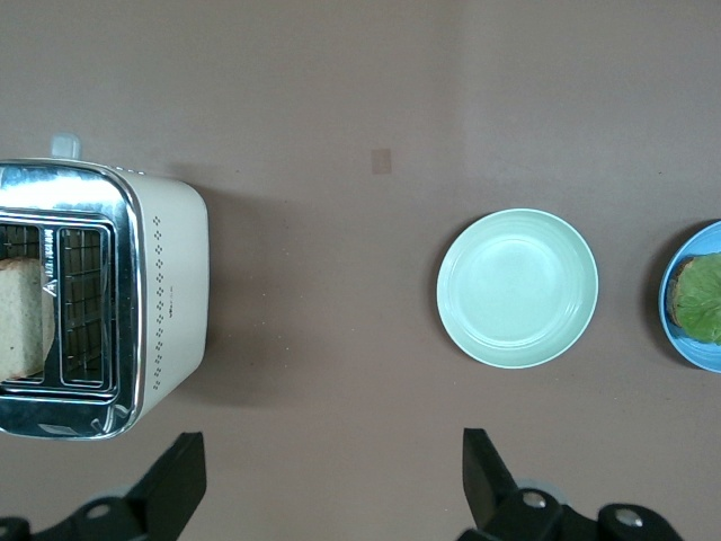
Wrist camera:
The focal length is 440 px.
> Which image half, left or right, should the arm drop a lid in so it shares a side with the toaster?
Left
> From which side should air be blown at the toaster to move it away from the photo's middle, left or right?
Right
